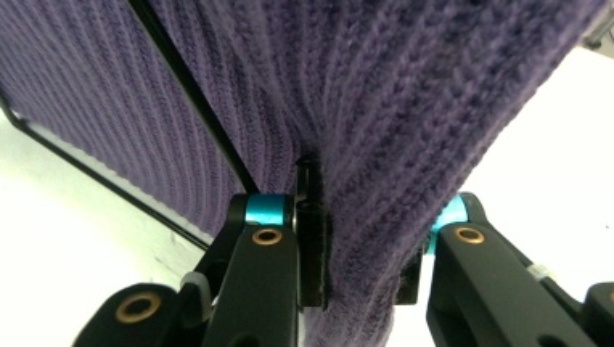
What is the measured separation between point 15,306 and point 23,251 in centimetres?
2.3

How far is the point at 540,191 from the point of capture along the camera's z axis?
198mm

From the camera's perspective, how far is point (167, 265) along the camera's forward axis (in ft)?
0.505

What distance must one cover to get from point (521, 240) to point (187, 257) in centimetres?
16.6

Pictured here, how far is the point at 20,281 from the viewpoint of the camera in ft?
0.471

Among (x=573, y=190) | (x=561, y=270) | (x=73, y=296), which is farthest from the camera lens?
(x=573, y=190)

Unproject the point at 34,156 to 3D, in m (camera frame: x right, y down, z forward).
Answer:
(-0.137, -0.009, 0.176)

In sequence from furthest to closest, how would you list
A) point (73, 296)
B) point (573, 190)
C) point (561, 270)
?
point (573, 190), point (561, 270), point (73, 296)

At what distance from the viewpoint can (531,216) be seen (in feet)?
0.617

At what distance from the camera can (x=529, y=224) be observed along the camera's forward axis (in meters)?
0.185

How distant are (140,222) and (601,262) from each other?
0.231 meters

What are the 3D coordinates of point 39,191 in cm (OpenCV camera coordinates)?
(-12.7, 0.9, 16.6)

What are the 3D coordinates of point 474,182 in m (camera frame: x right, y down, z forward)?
(0.095, 0.005, 0.197)

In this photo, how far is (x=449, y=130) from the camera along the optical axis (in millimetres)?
43

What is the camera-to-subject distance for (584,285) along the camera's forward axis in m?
0.169

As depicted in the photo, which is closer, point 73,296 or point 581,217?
point 73,296

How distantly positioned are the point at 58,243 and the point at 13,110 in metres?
0.072

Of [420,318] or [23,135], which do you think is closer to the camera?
[420,318]

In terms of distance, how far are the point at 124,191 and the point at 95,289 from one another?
4.7 centimetres

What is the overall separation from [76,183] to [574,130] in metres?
0.298

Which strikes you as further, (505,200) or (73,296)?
(505,200)

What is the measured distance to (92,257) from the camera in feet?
0.499

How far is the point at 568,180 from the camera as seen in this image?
204 millimetres
